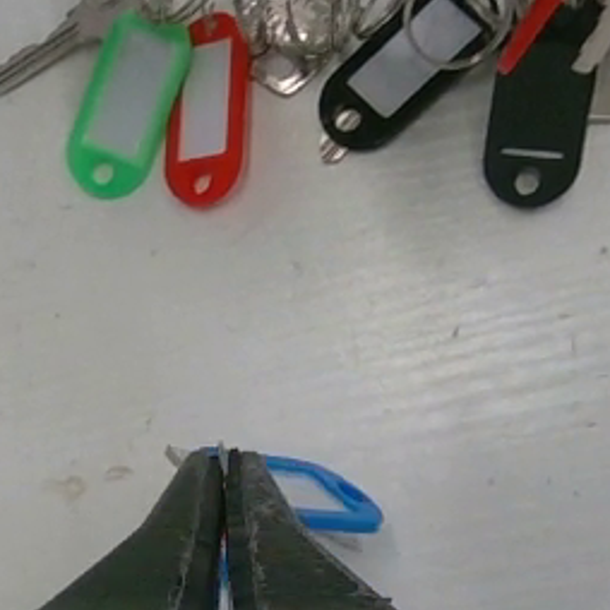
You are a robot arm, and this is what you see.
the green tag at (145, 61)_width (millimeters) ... 22
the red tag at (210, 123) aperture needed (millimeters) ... 19
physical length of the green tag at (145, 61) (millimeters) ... 45
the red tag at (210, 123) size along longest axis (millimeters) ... 50
